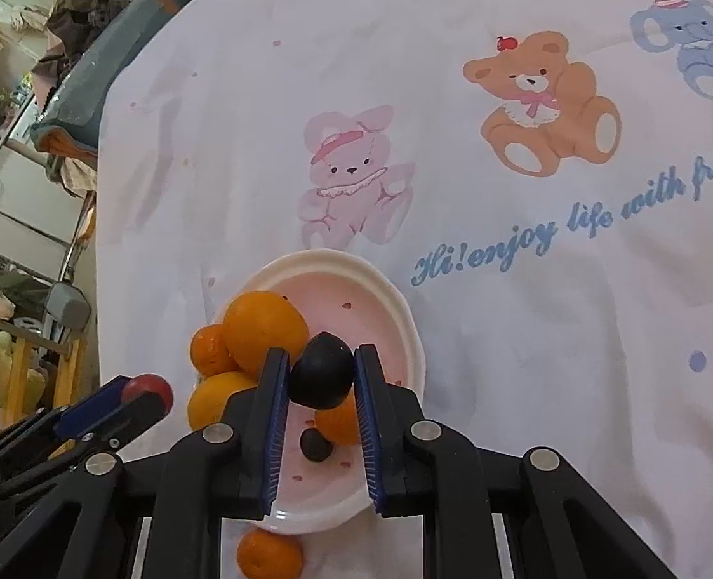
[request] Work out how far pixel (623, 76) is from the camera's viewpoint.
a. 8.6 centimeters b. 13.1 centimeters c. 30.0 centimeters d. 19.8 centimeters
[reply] d.
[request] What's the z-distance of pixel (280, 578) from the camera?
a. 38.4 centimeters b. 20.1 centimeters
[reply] b.
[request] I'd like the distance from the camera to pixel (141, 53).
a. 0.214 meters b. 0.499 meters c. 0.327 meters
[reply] b.
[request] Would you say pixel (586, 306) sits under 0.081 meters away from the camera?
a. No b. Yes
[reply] a.
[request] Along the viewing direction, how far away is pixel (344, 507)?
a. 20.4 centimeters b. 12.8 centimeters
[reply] a.
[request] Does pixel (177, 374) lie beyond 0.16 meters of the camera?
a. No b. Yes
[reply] b.
